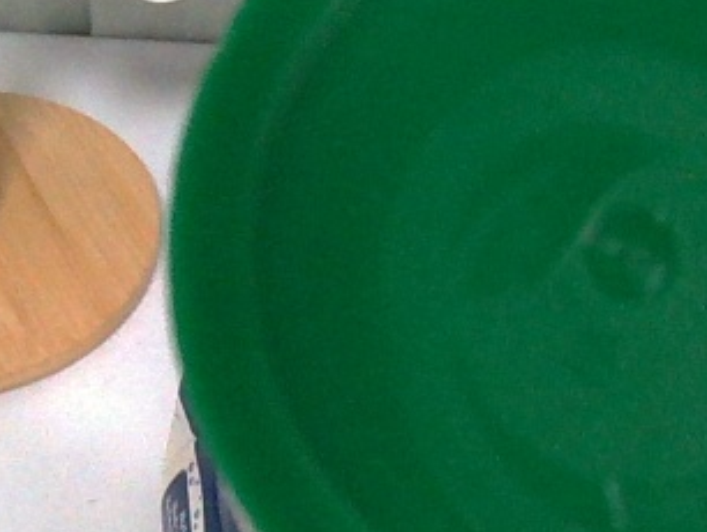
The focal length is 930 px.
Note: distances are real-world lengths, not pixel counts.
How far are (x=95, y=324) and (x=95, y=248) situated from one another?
0.094 feet

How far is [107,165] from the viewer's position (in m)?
0.311

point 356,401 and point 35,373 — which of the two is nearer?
point 356,401

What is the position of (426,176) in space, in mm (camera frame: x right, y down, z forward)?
(5, -6, 59)

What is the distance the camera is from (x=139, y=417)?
0.266 meters

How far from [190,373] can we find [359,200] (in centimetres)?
1.5

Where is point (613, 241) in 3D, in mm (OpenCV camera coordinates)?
(16, -1, 59)

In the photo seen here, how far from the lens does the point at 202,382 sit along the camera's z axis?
5.5 centimetres

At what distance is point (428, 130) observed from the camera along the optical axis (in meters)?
0.060

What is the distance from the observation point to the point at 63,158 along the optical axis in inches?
12.17

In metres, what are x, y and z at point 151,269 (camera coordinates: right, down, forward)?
(-0.063, 0.001, 0.290)

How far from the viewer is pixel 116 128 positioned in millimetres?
342

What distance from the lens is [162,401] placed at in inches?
10.64

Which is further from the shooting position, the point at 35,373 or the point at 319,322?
the point at 35,373

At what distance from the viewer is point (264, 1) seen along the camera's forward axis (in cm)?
5.8

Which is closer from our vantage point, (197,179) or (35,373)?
(197,179)

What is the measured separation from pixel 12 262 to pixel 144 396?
0.190 feet

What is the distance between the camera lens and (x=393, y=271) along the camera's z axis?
0.058 metres

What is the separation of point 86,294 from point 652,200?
23.8 centimetres
